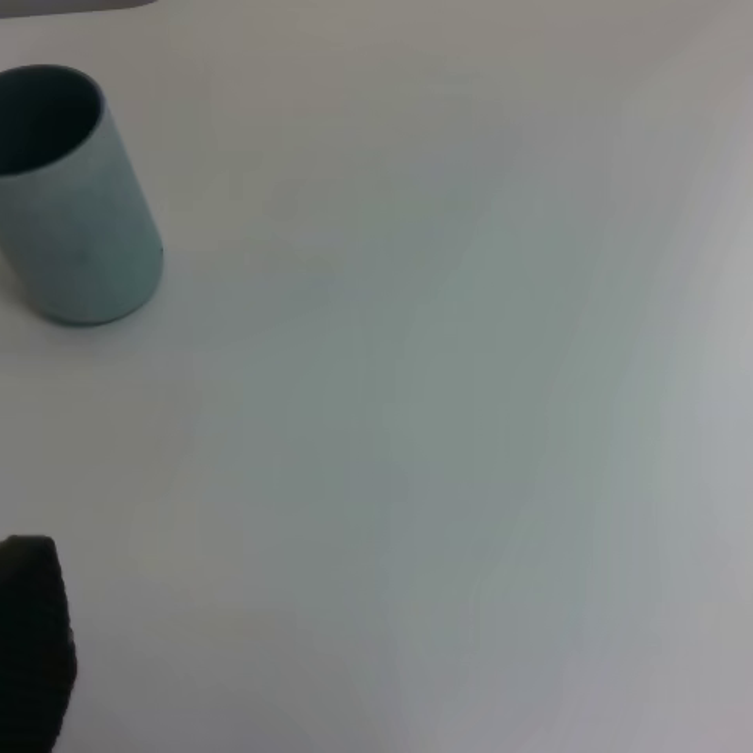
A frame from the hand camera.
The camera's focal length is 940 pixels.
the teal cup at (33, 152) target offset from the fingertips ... Left: 18.5 cm, up: 0.6 cm, forward: 33.6 cm
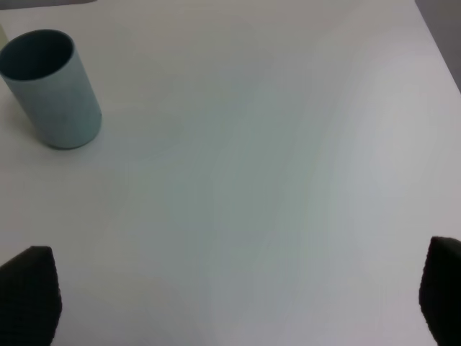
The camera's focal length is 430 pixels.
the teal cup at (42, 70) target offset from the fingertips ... Left: 18.5 cm, up: 0.6 cm, forward: 33.6 cm
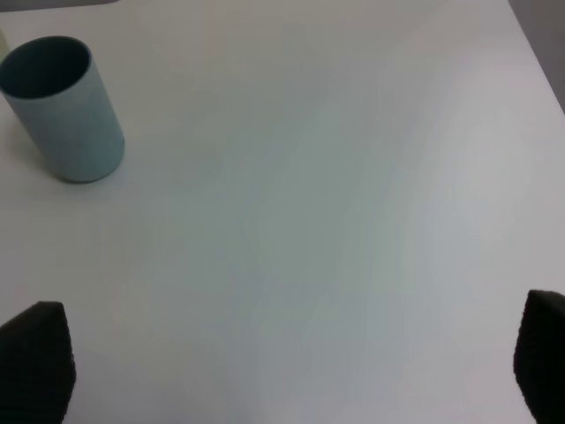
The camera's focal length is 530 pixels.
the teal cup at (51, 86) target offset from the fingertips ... Left: 18.5 cm, up: 0.6 cm, forward: 33.6 cm
